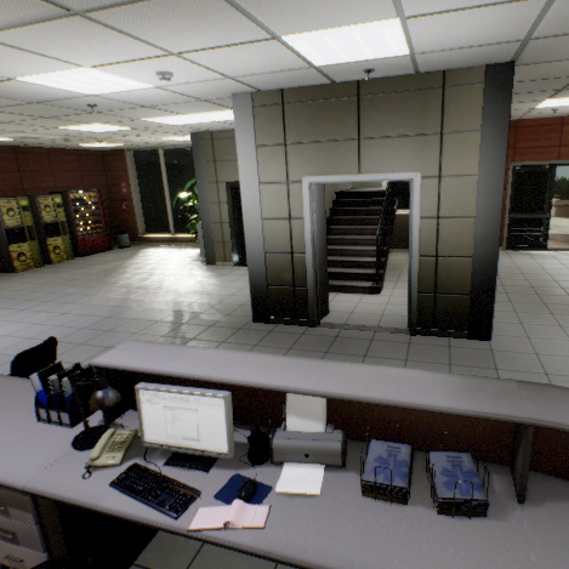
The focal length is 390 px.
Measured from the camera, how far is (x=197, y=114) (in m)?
6.96

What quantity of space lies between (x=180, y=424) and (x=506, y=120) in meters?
4.49

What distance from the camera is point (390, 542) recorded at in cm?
152

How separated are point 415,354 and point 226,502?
135 inches

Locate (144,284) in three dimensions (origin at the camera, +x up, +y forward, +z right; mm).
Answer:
(1, 8947, -3050)

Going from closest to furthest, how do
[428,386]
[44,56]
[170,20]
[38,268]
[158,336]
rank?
[428,386]
[170,20]
[44,56]
[158,336]
[38,268]

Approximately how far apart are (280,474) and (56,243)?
1201 centimetres

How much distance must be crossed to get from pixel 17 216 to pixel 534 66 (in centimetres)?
1187

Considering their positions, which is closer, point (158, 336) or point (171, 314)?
point (158, 336)

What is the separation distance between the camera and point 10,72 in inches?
160

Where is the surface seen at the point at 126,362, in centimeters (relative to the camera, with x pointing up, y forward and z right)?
(-45, 235, -90)

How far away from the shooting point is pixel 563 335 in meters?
4.85

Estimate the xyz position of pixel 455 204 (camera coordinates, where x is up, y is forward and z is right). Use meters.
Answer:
(0.99, 4.62, 2.12)

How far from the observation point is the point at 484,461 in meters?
1.87

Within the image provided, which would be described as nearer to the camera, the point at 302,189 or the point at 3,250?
the point at 302,189

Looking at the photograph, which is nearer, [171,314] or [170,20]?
[170,20]

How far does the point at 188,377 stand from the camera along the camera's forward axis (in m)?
2.13

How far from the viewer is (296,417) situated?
2.07 m

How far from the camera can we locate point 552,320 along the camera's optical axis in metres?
5.33

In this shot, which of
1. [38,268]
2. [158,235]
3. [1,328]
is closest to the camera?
[1,328]

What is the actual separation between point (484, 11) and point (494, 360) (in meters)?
3.49

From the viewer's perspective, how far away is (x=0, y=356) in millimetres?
5665

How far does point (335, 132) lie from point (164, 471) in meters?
4.29
